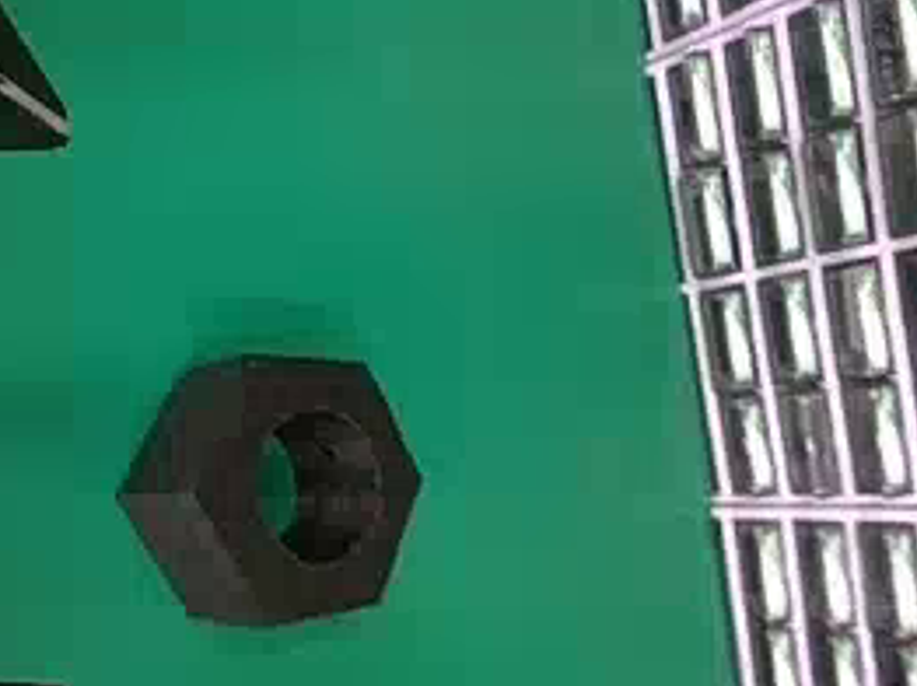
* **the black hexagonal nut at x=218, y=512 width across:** 10.2 centimetres.
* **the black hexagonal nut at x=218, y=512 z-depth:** 22.2 centimetres.
